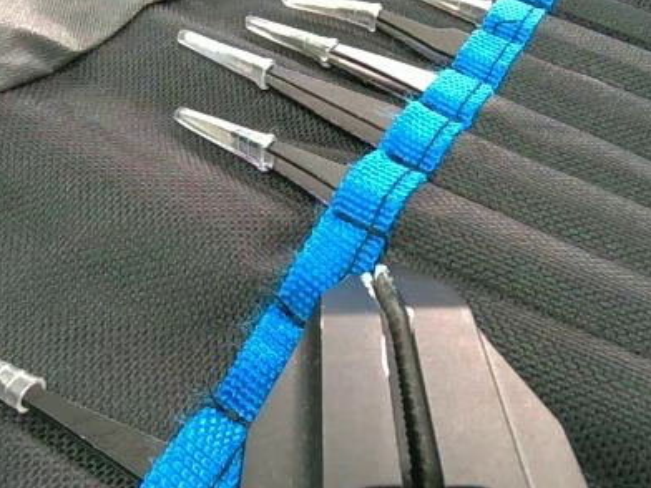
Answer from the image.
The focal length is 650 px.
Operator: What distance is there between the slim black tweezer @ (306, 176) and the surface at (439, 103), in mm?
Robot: Approximately 34 millimeters
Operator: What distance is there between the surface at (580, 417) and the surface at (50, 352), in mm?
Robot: Approximately 77 millimeters
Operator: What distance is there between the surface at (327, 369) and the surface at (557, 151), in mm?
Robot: Approximately 79 millimeters
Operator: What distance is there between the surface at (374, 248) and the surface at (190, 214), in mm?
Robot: Approximately 32 millimeters
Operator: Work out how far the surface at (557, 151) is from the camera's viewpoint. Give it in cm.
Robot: Approximately 12.7 centimeters
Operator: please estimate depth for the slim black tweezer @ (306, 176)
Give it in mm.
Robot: Approximately 118 millimeters
